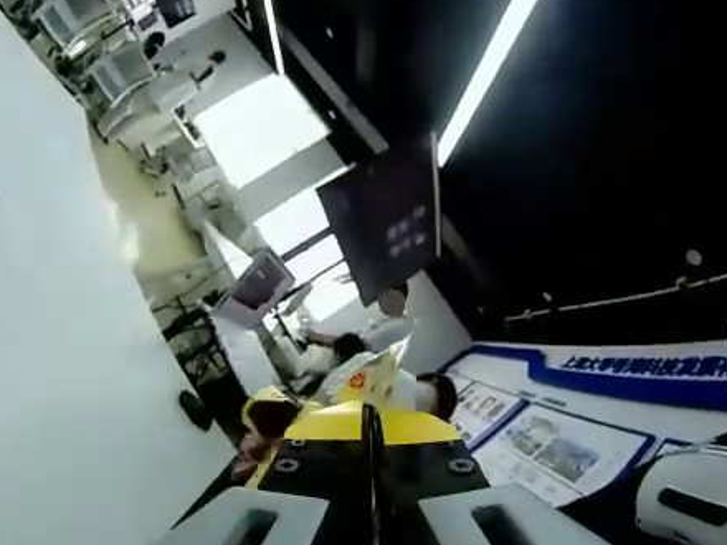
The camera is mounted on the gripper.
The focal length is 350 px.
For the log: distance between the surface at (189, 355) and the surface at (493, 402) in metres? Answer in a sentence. In the real scene, the surface at (189, 355) and the surface at (493, 402) are separated by 2.39 m, point to point.
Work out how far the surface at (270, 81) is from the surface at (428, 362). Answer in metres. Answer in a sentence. The surface at (270, 81) and the surface at (428, 362) sit about 5.09 m from each other.
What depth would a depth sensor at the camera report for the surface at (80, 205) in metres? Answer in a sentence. The camera depth at the surface at (80, 205) is 0.61 m.
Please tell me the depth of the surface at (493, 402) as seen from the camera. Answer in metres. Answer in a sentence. The surface at (493, 402) is at a depth of 2.70 m.
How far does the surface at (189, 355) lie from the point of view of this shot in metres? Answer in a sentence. The range from the camera to the surface at (189, 355) is 2.06 m.
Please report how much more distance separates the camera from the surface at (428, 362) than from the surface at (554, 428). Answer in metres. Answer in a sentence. Subtracting the depth of the surface at (554, 428) from that of the surface at (428, 362) gives 2.91 m.
